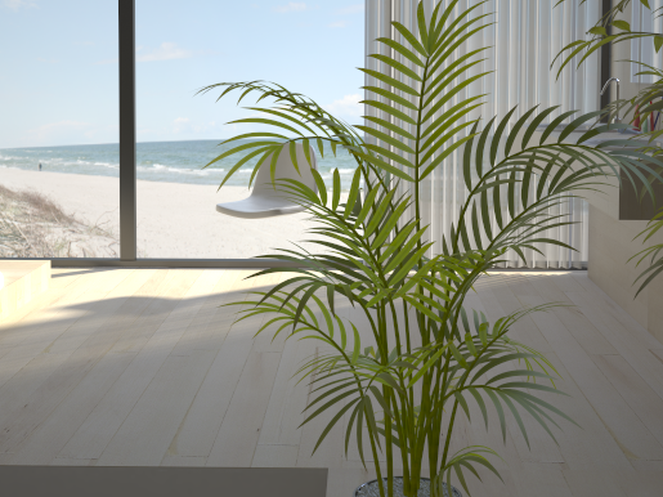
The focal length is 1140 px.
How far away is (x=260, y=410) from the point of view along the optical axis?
3.51m

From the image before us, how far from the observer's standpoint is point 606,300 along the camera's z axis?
5157 millimetres

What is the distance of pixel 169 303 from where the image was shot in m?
5.08

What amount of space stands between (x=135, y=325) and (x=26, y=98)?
1152 cm

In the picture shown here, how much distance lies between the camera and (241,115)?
52.7ft

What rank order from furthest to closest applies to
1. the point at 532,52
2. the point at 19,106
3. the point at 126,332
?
the point at 19,106, the point at 532,52, the point at 126,332

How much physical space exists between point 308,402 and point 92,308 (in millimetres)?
1697

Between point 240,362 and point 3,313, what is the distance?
124cm

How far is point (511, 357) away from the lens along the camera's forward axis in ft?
7.08

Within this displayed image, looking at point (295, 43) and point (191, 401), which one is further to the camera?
point (295, 43)

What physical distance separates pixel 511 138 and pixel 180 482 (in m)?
1.39

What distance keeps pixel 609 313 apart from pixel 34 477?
8.91 feet

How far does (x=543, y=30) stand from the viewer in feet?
18.5

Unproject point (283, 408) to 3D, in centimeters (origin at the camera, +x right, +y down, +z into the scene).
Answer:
(-14, 48, 352)

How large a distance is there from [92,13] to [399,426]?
14.2 metres

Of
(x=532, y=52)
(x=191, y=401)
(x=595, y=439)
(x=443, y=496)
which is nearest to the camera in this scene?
(x=443, y=496)

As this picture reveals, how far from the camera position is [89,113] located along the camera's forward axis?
15.7 m

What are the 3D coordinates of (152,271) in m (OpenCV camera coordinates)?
(-0.92, 0.11, 5.89)

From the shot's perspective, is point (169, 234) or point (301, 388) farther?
point (169, 234)

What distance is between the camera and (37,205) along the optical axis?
15.7 metres

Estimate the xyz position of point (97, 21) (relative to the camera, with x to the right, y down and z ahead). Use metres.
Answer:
(-3.24, -3.13, 15.56)

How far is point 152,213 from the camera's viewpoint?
1614 cm

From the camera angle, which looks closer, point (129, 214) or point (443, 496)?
point (443, 496)
